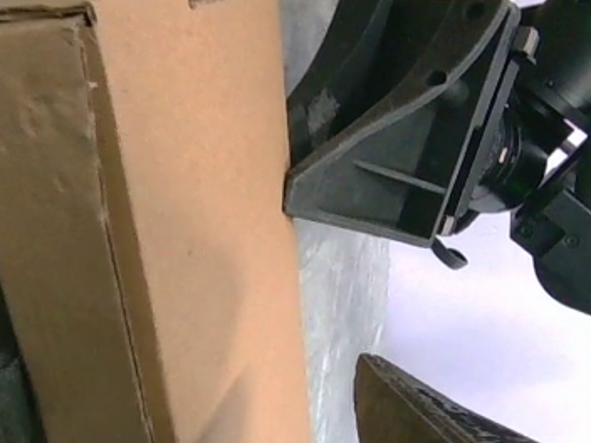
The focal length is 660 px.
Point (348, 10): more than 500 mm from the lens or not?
No.
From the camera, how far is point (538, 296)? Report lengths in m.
About 0.680 m.
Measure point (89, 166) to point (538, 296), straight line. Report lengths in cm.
Around 63.9 cm.
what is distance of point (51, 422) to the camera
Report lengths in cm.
About 13.1 cm.
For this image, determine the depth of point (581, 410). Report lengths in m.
Around 0.678 m.
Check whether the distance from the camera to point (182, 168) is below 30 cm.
Yes.
